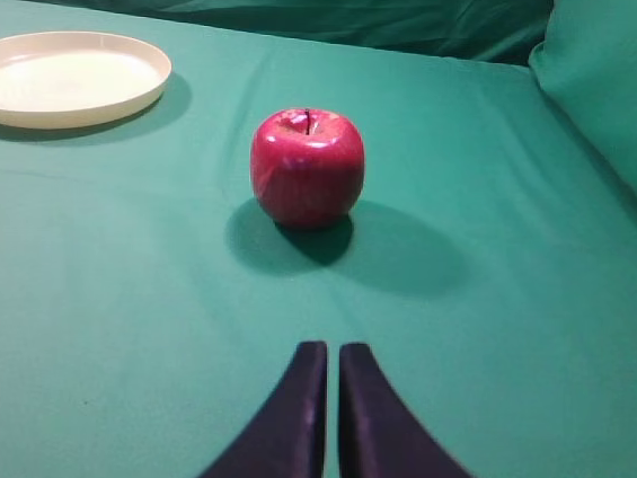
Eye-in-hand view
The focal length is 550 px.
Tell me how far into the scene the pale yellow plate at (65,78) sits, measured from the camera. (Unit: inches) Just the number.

20.2

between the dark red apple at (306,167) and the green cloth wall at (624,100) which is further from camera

green cloth wall

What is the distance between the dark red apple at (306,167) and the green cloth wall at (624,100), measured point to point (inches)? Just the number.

11.0

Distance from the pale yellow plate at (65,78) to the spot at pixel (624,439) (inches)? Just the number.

20.2

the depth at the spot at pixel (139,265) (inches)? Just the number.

13.1

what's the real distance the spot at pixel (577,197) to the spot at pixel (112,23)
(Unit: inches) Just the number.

21.1

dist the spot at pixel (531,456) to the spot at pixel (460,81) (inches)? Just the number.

18.3

